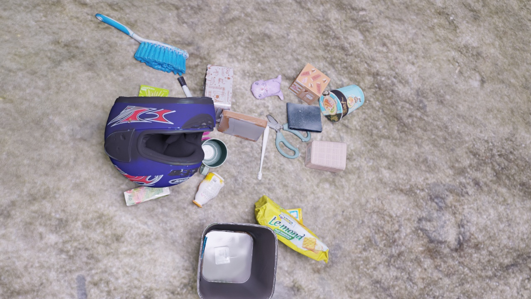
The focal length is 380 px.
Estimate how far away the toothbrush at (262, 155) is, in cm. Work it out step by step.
Edge pixels: (267, 125), (259, 180)
Real span across the line of sight ≈ 17.4 cm
Span in pixels = sqrt((267 - 259)^2 + (180 - 125)^2) = 56 px
Depth = focal length * real span / span in pixels = 380 * 17.4 / 56 = 118.1 cm
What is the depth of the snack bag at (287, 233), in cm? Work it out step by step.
Edge pixels: (254, 204), (328, 256)
Real span across the line of sight ≈ 25.9 cm
Span in pixels = sqrt((328 - 254)^2 + (256 - 204)^2) = 90 px
Depth = focal length * real span / span in pixels = 380 * 25.9 / 90 = 109.4 cm
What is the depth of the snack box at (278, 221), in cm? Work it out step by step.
Edge pixels: (256, 219), (306, 228)
Real span across the line of sight ≈ 16.0 cm
Span in pixels = sqrt((306 - 256)^2 + (228 - 219)^2) = 51 px
Depth = focal length * real span / span in pixels = 380 * 16.0 / 51 = 119.2 cm
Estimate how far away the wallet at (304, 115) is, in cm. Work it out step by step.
Edge pixels: (287, 117), (320, 117)
Real span across the line of sight ≈ 11.2 cm
Span in pixels = 320 - 287 = 33 px
Depth = focal length * real span / span in pixels = 380 * 11.2 / 33 = 129.0 cm
